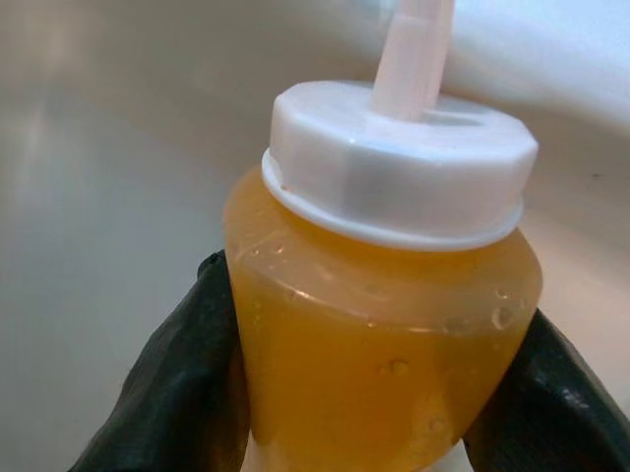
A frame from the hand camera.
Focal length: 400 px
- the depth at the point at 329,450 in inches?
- about 2.5 inches
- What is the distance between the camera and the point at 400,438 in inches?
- about 2.4 inches
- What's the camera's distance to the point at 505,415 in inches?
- about 2.4 inches
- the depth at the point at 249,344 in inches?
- about 2.5 inches
